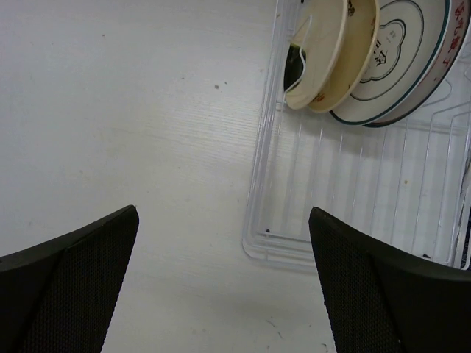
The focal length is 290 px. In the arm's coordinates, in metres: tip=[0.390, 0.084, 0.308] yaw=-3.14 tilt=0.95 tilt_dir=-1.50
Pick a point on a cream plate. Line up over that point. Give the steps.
Cream plate: pixel (321, 22)
Going straight down, the gripper lands at: (248, 203)
Error right in the picture ≈ 0.094 m
Error up in the picture ≈ 0.232 m
Picture right, in the arm's axes = (cos(yaw), sin(yaw)) = (cos(-3.14), sin(-3.14)) = (-1.000, -0.002)
Picture up, in the arm's axes = (-sin(yaw), cos(yaw)) = (0.002, -1.000)
Move = error right × picture right + error up × picture up = 0.094 × (-1.000, -0.002) + 0.232 × (0.002, -1.000) = (-0.094, -0.232) m
Target = tip + move = (0.390, 0.084) + (-0.094, -0.232) = (0.296, -0.148) m
Length of the move = √((-0.094)² + (-0.232)²) = 0.250 m
Lined up before the move (within 0.02 m)? 0.250 ≥ 0.02, so no
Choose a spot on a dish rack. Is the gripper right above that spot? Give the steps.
Dish rack: pixel (394, 180)
Going straight down, the gripper lands at: (248, 203)
Error right in the picture ≈ 0.218 m
Error up in the picture ≈ 0.037 m
Picture right, in the arm's axes = (cos(yaw), sin(yaw)) = (cos(-3.14), sin(-3.14)) = (-1.000, -0.002)
Picture up, in the arm's axes = (-sin(yaw), cos(yaw)) = (0.002, -1.000)
Move = error right × picture right + error up × picture up = 0.218 × (-1.000, -0.002) + 0.037 × (0.002, -1.000) = (-0.218, -0.037) m
Target = tip + move = (0.390, 0.084) + (-0.218, -0.037) = (0.172, 0.047) m
Length of the move = √((-0.218)² + (-0.037)²) = 0.221 m
Lined up (within 0.02 m)? 0.221 ≥ 0.02, so no
